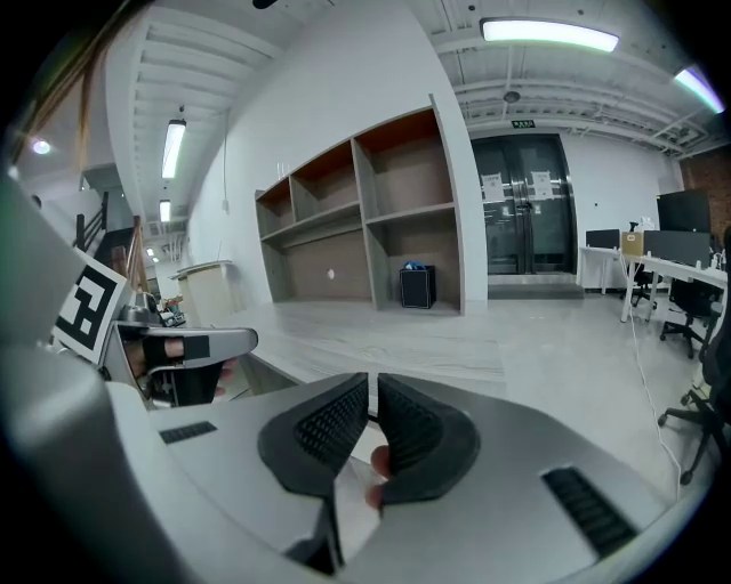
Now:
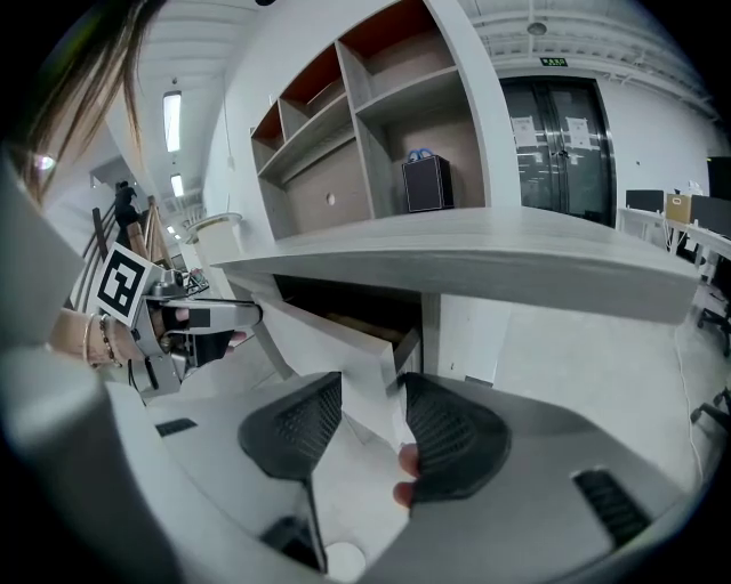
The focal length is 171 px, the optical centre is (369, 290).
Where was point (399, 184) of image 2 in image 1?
[393, 275]
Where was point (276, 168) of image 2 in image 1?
[280, 236]
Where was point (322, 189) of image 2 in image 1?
[323, 263]
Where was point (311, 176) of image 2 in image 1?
[312, 249]
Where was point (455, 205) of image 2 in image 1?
[437, 301]
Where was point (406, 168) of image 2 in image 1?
[402, 273]
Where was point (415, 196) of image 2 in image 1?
[408, 296]
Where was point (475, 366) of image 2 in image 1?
hidden
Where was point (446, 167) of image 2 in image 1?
[432, 272]
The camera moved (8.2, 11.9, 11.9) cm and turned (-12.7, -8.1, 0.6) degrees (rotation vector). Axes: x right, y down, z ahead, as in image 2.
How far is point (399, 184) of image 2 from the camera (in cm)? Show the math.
Same point in image 1: (393, 275)
Lens distortion: too large to triangulate
Estimated depth ≈ 44.4 cm
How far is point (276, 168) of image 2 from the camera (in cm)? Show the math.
Same point in image 1: (280, 236)
Lens distortion: too large to triangulate
Estimated depth ≈ 61.0 cm
